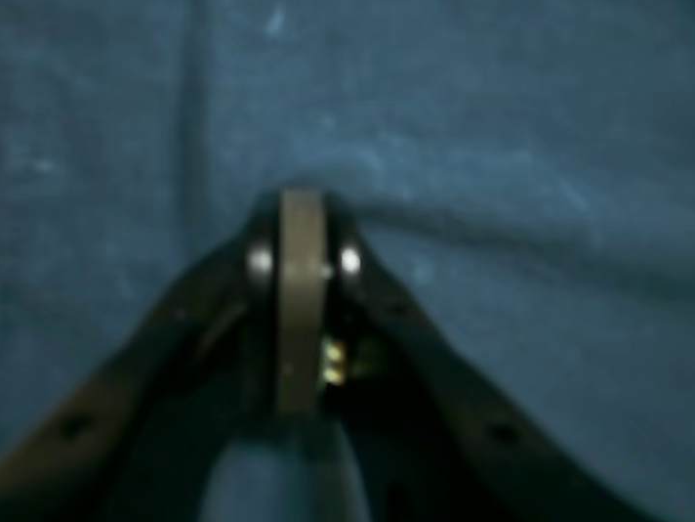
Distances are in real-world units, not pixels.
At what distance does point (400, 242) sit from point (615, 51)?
3.06 inches

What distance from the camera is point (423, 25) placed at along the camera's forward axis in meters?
0.137

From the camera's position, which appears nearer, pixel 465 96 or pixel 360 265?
pixel 360 265

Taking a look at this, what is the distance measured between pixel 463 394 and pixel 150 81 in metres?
0.095

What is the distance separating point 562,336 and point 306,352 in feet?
0.252

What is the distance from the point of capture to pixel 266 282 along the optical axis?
0.318 feet

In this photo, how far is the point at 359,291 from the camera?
0.298 feet

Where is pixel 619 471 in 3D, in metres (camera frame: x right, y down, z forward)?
(0.070, 0.055, 0.147)

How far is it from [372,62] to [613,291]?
0.275 ft

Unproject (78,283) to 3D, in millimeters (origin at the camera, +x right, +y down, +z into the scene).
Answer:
(-58, 5, 109)

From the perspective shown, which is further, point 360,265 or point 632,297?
point 632,297

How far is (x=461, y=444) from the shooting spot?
0.208 feet

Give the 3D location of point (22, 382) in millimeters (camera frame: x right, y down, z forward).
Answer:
(-70, 26, 107)

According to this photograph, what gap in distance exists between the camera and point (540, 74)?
5.66 inches

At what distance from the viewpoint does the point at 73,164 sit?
11.4cm

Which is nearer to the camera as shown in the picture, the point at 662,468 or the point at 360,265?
the point at 360,265

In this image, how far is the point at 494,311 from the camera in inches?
5.32

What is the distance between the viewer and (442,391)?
0.232 ft

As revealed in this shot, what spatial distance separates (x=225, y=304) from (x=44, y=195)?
0.188ft

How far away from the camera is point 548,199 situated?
13.4 cm

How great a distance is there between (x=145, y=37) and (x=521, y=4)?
9.4 centimetres
